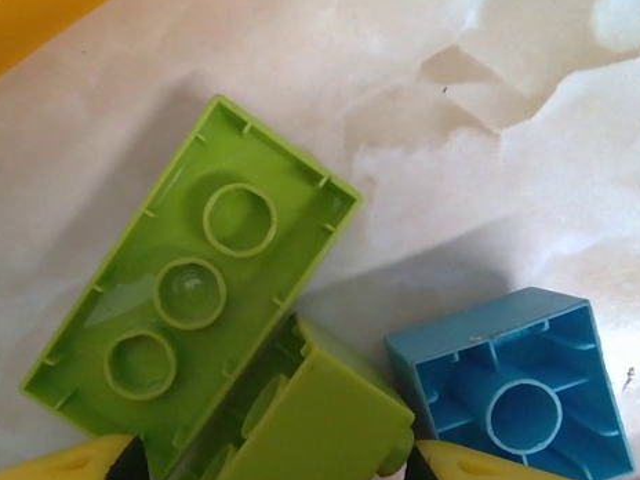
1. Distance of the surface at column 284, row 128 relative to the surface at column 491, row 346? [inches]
~2 in
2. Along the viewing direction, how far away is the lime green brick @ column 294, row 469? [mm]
~76 mm
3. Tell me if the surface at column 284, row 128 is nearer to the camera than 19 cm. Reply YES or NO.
YES
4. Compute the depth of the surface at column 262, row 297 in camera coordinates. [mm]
~98 mm
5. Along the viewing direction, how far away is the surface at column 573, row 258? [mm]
~117 mm
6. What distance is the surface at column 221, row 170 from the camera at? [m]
~0.10 m
